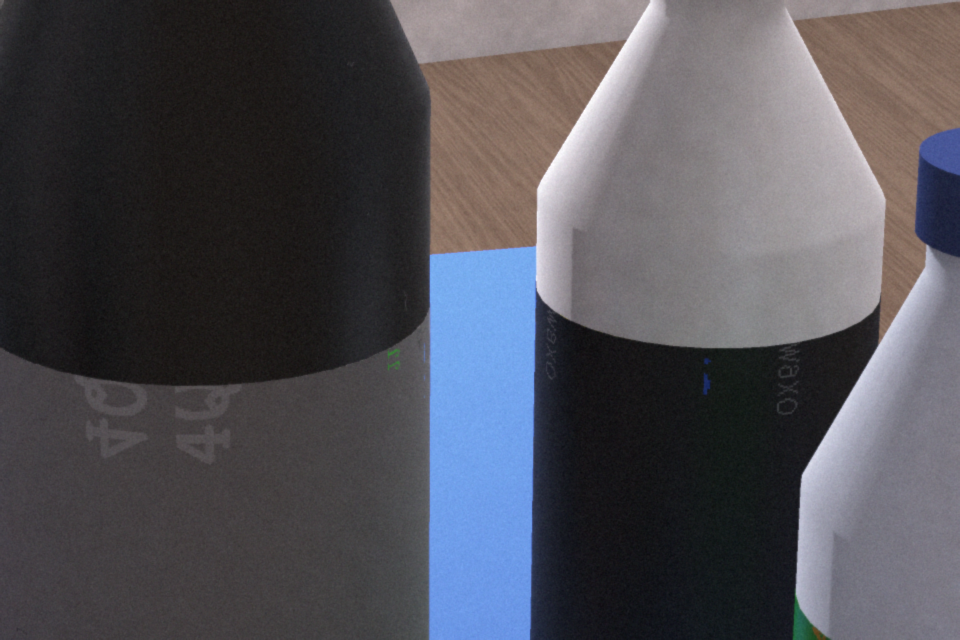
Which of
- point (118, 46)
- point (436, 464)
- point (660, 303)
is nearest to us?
point (118, 46)

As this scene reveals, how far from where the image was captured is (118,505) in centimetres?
54.3

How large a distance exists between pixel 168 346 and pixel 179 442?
16 mm

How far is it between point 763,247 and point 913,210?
2.784m

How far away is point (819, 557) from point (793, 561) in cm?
13.0

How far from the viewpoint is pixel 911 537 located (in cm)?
52.1

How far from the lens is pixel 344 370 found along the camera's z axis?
1.780 ft

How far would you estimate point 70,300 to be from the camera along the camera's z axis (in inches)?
21.00

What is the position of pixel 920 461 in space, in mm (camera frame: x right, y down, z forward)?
(68, 22, 522)

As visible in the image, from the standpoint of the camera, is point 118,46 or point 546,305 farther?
point 546,305

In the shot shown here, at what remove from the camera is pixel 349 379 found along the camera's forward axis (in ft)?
1.784

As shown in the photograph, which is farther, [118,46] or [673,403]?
[673,403]

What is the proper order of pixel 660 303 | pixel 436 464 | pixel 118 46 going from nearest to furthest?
pixel 118 46
pixel 660 303
pixel 436 464

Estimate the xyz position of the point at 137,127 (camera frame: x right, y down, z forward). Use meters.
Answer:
(-0.053, -0.030, 0.522)

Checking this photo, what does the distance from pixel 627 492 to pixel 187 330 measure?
0.154 meters

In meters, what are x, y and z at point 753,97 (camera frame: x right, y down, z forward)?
(0.052, -0.042, 0.645)

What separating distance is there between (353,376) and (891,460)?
0.087m

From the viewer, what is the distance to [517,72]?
3.836 meters

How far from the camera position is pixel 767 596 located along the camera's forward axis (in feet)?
2.188

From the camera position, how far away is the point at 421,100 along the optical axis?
54.9 cm

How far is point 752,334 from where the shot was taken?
0.646 meters

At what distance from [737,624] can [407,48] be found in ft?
0.549

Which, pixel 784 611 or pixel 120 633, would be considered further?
pixel 784 611
